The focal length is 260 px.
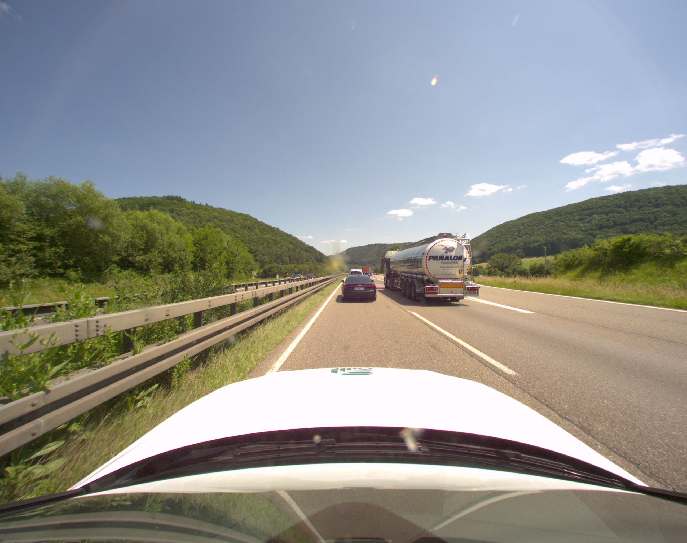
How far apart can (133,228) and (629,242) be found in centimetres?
5723

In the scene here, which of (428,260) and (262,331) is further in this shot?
(428,260)

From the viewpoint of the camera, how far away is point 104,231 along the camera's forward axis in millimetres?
28013

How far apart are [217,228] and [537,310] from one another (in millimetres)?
58001

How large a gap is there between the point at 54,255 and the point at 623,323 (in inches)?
1427

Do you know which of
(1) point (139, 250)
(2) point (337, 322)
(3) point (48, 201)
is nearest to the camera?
(2) point (337, 322)

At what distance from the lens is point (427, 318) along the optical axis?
825 centimetres

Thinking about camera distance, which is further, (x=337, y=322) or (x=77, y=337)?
(x=337, y=322)

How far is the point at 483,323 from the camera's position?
7.49 metres

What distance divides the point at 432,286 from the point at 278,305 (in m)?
6.64

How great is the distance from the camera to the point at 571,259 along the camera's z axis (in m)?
34.6

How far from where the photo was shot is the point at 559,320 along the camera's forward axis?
782 centimetres

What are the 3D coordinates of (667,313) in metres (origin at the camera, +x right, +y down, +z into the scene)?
(11.32, 1.51, 9.11)

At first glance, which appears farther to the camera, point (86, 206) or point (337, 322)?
point (86, 206)

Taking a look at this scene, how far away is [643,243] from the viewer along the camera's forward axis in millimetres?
25588

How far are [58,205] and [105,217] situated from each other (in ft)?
10.2

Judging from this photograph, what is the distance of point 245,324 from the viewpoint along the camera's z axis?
17.2ft

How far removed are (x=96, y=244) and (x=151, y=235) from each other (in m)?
14.0

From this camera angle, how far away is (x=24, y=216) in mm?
21070

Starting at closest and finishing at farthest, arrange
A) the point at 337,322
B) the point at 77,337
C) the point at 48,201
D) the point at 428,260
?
the point at 77,337
the point at 337,322
the point at 428,260
the point at 48,201

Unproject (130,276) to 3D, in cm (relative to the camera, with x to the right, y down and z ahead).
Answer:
(-2564, 74, 3029)

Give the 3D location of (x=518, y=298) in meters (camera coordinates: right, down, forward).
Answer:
(9.38, 1.57, 14.21)

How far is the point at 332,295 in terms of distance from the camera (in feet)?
55.9
